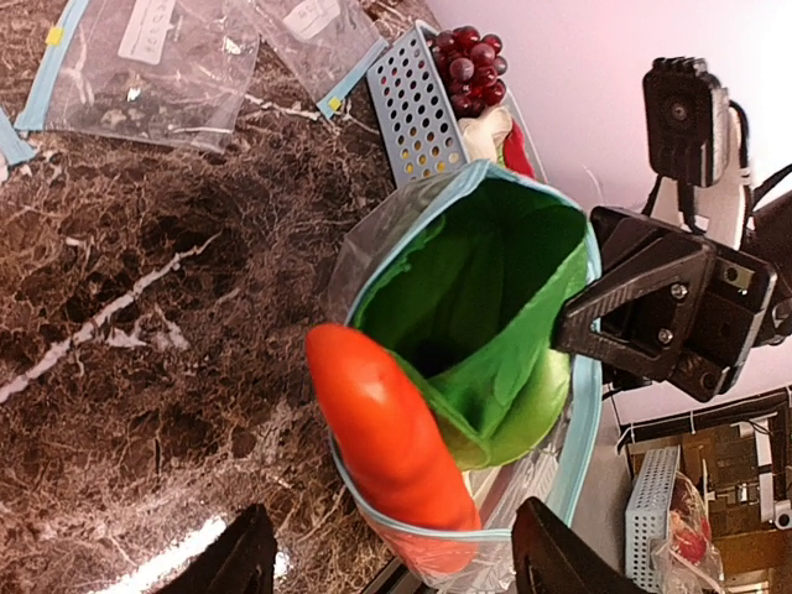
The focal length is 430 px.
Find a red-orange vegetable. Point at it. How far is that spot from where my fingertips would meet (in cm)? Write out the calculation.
Where the fingertips would meet: at (395, 523), depth ~ 9.2 cm
Red-orange vegetable: at (397, 458), depth ~ 9.3 cm
Ahead = object depth - fingertip depth = 9.3 - 9.2 = 0.1 cm
Right of the fingertips ~ 0.0 cm
Down from the fingertips ~ -1.7 cm
Total distance = sqrt(ahead**2 + right**2 + down**2) = sqrt(0.1**2 + 0.0**2 + (-1.7)**2) = 1.7 cm
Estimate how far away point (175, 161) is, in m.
0.22
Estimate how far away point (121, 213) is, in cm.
19.3
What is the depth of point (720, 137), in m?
0.12
